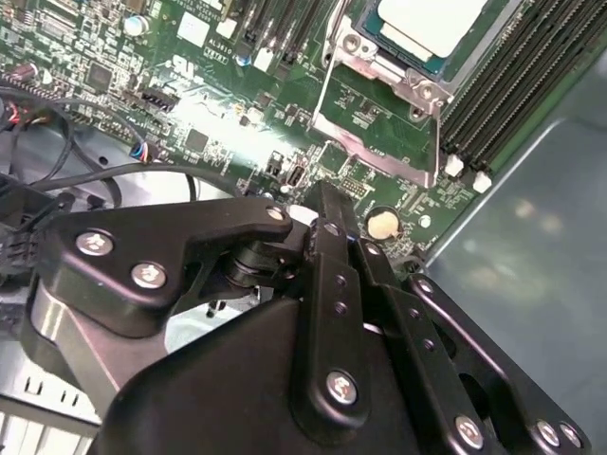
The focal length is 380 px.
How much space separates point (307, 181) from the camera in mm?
229

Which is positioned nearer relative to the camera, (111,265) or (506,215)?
(111,265)

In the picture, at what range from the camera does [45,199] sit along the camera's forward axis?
0.599 ft

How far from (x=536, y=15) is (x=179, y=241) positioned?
0.202m

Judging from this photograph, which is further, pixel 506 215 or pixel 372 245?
pixel 506 215

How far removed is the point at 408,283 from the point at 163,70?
166 mm

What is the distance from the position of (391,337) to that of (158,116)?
18.0 cm

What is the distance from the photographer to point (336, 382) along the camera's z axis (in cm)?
6.3

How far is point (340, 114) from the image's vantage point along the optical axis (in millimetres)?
208

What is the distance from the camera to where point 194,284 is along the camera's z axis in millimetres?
97

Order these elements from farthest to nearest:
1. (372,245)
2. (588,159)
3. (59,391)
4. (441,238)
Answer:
(441,238)
(59,391)
(588,159)
(372,245)

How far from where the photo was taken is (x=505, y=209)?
20.8 centimetres

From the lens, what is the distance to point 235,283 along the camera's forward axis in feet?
0.361

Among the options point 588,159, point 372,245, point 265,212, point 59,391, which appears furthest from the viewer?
point 59,391

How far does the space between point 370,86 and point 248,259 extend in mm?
136

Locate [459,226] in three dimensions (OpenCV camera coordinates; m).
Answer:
(0.100, 0.000, 0.237)

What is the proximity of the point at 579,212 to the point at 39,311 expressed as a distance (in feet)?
0.653

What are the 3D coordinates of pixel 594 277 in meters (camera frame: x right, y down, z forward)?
(0.116, 0.021, 0.147)

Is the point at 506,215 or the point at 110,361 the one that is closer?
the point at 110,361

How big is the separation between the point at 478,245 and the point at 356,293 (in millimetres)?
152

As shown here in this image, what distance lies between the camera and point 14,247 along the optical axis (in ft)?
0.503

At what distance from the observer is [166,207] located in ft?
0.296

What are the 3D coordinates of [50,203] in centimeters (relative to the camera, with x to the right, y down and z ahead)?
(-12.3, -1.1, 18.2)
